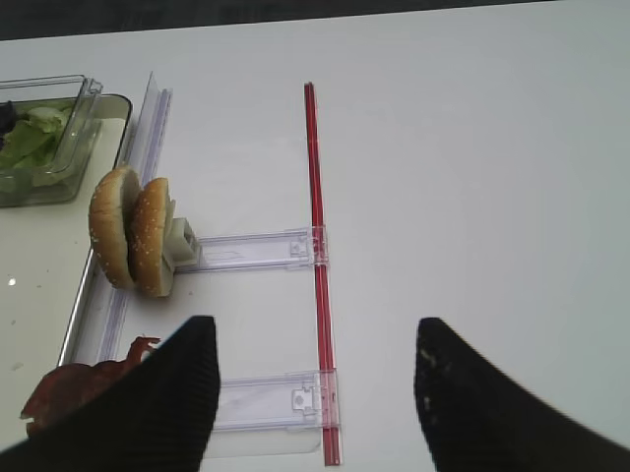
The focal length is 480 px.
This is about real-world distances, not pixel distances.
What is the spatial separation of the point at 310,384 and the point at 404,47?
1.359 ft

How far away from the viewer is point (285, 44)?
590 millimetres

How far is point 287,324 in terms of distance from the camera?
14.41 inches

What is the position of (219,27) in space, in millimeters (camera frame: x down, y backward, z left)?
(-250, -622, 127)

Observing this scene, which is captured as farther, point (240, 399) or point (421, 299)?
point (421, 299)

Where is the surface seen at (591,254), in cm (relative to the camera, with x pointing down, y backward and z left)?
(2.7, -39.3, -22.1)

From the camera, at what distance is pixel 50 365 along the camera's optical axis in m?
0.35

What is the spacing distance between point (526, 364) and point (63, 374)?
31.1 centimetres

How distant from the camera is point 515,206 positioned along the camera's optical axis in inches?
16.74

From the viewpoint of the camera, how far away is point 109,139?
1.610 feet

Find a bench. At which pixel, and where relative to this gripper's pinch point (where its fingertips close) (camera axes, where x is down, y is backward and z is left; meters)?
(472,177), offset (-0.066, -0.324, -0.144)

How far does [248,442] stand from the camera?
1.046 feet

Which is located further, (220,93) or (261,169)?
(220,93)

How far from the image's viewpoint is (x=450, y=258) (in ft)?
1.30

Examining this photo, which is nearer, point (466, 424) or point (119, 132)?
point (466, 424)

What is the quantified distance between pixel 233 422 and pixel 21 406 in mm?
314

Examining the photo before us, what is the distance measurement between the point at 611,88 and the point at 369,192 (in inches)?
11.76

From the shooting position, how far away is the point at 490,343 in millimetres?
350
